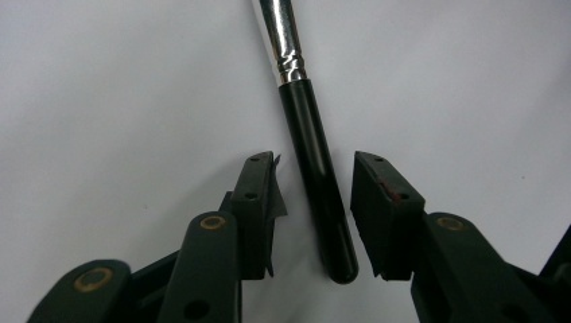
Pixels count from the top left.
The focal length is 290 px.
Please identify which of the surface at (x=396, y=66) and the surface at (x=261, y=237) is nearest the camera.
Answer:
surface at (x=261, y=237)
What's the straight distance from the surface at (x=136, y=22) over to the makeup brush @ (x=290, y=46) in cm? Leave out the unit.
Answer:
5.6
Could you estimate how far the surface at (x=136, y=22) is from the camera in cm? Leave out the unit.
Answer:
10.5
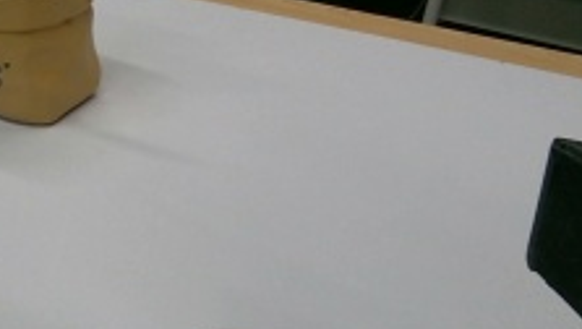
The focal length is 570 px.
Please identify which of the cup @ (x=24, y=48) and the surface at (x=374, y=110) is nearest the camera.
Answer:
cup @ (x=24, y=48)
What's the straight distance from the cup @ (x=24, y=48) over to the surface at (x=43, y=27) in cm? Leave out the unit.
Answer:
1.5
Could you estimate how far the surface at (x=267, y=74) is from the camera in cm? Leave out the unit.
Answer:
37.2
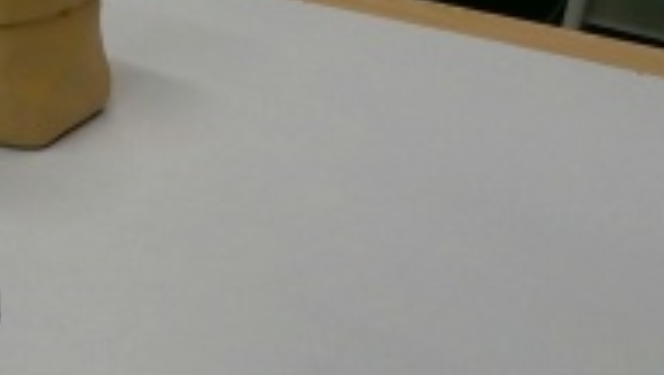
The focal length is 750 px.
Please identify which of the surface at (x=435, y=49) and the surface at (x=373, y=204) is nearest the camera.
Answer:
surface at (x=373, y=204)
What's the straight distance from the surface at (x=435, y=49) over to the pot @ (x=8, y=36) in cm? Leave out the unit.
Answer:
22.9
Could you estimate how far the pot @ (x=8, y=36) is from the camera in cm? Leave out the unit.
Answer:
28.0
